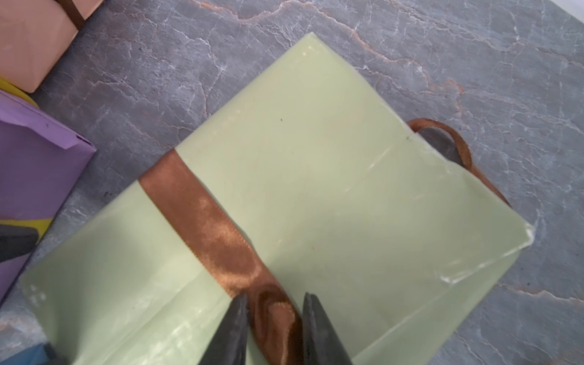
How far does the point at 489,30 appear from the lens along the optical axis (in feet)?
0.648

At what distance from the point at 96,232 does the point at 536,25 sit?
31.8 cm

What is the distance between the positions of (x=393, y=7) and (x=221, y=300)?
228 mm

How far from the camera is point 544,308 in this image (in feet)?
0.553

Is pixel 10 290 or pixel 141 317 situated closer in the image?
pixel 141 317

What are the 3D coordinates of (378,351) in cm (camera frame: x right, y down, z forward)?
(3.1, 5.8, 9.6)

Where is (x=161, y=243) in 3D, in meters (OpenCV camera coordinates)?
(-0.054, 0.023, 0.098)

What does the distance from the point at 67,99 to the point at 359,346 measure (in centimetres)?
24.3

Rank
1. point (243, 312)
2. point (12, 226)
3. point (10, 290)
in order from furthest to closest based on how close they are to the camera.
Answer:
point (10, 290) → point (12, 226) → point (243, 312)

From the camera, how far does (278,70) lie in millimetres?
116

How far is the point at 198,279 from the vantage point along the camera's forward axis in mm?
97

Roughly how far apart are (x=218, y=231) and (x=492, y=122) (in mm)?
202

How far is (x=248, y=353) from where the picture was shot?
0.093 m

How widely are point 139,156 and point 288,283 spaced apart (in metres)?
0.142

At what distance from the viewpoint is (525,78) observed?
0.632 ft

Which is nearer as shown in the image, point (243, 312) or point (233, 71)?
point (243, 312)

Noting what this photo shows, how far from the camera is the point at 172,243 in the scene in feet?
0.322

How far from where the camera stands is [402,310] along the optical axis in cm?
9.9

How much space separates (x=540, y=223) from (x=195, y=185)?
0.717 ft

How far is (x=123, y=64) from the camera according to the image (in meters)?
0.179

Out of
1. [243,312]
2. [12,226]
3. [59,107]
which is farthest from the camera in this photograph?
[59,107]

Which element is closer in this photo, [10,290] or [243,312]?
[243,312]

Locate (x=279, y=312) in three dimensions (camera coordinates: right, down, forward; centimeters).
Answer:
(-0.5, 4.5, 9.4)
